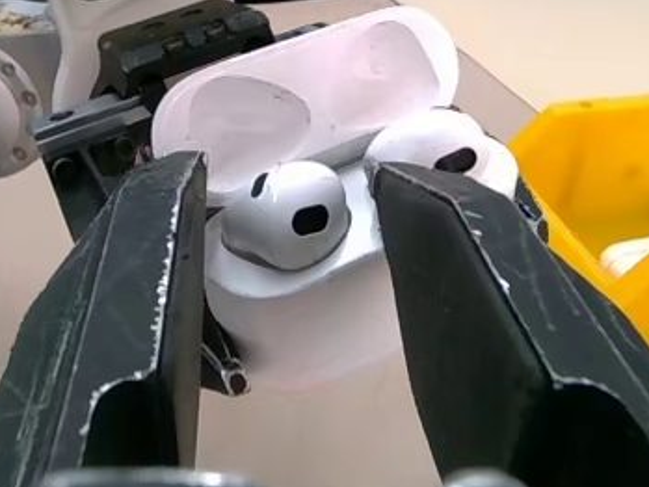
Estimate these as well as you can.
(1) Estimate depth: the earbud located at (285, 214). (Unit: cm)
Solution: 10.6 cm.
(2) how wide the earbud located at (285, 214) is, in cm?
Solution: 1.8 cm.
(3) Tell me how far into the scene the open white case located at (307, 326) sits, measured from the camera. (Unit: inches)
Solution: 4.4 in.
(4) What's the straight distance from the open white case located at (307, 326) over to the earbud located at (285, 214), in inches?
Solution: 0.7 in.
